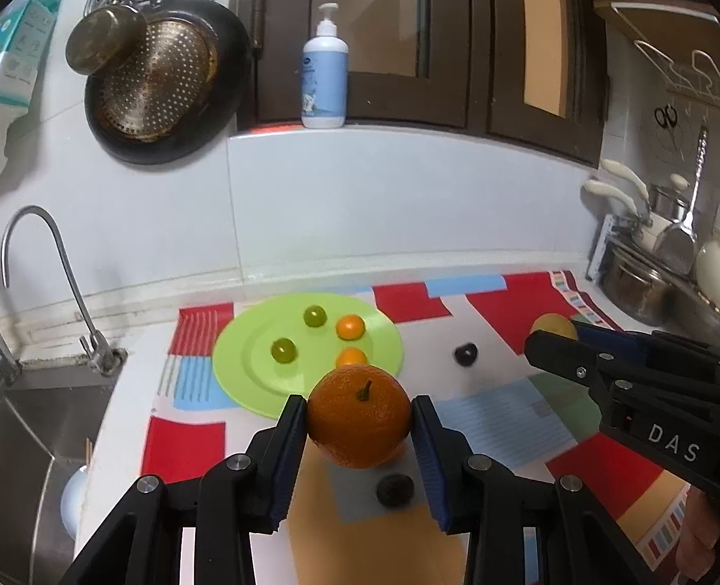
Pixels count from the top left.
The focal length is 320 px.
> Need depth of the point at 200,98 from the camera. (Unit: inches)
10.7 in
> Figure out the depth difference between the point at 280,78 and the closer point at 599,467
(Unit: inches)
5.9 in
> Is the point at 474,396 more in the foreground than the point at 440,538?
no
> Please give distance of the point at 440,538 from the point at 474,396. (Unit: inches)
6.5 in
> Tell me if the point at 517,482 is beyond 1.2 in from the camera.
yes
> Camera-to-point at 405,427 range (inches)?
4.0 in
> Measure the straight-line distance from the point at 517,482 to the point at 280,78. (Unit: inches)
19.6 in
